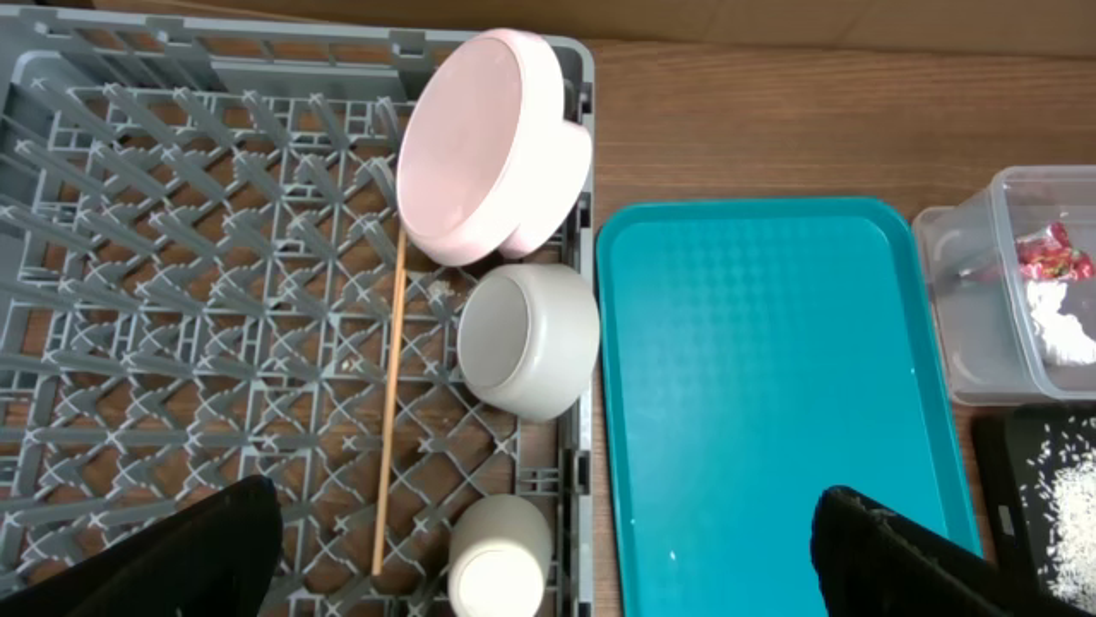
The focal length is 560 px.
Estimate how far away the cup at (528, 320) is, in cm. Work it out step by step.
True span ≈ 10.8 cm
Endpoints: (528, 264), (528, 419)
Span in pixels = 419 − 264 = 155 px
Distance from the camera = focal length × true span / span in pixels = 560 × 10.8 / 155 = 39.0 cm
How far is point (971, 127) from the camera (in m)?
0.577
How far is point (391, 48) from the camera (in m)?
0.455
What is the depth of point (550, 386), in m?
0.373
